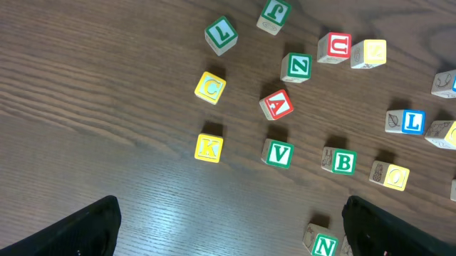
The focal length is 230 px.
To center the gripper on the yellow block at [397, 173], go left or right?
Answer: right
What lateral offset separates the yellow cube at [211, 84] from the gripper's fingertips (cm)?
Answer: left: 2.2
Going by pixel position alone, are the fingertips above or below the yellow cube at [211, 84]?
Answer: Below
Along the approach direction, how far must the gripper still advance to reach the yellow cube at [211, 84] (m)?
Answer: 0.200
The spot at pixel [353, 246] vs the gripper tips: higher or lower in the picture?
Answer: Lower
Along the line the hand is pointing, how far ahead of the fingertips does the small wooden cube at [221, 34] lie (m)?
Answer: 0.226
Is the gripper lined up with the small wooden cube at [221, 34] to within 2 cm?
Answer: No
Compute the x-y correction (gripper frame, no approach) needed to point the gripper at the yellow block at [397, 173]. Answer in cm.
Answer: right: 21.7, down: 11.0
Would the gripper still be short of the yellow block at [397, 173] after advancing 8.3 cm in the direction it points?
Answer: Yes
